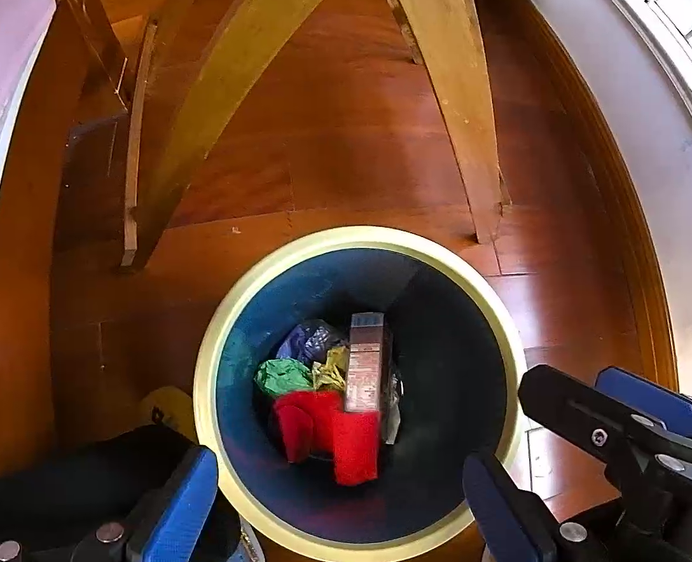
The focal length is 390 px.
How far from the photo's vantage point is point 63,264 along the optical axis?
486 millimetres

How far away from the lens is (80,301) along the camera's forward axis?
47.6 cm

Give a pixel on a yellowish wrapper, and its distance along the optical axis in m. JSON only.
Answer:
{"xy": [331, 367], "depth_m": 0.419}

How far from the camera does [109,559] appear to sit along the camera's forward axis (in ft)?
0.175

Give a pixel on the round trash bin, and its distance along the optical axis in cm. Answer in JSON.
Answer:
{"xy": [505, 332], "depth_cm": 27.2}

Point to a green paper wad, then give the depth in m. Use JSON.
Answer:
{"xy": [283, 377], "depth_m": 0.405}

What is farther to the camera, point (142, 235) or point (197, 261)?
point (197, 261)

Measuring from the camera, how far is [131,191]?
363mm

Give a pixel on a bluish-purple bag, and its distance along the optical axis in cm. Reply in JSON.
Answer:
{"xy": [311, 339], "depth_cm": 44.2}

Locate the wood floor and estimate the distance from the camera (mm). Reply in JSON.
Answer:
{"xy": [336, 161], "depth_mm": 587}

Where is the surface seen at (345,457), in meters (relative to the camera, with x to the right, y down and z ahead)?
(0.000, 0.174, 0.358)

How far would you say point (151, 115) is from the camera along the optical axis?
0.570 metres

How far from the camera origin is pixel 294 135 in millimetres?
593

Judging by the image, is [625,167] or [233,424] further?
[625,167]

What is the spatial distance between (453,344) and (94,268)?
500 mm

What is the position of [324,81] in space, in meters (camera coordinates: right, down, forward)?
(-0.035, -0.362, 0.637)

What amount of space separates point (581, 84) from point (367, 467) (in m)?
0.826

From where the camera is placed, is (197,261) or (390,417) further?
(197,261)

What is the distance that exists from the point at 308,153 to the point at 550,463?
24.05 inches

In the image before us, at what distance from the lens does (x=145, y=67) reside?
0.427 meters

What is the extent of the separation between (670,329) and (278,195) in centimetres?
68.4

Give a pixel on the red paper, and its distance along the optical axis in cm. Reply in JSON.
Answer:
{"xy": [330, 437], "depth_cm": 37.9}

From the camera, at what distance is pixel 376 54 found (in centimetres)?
67.6
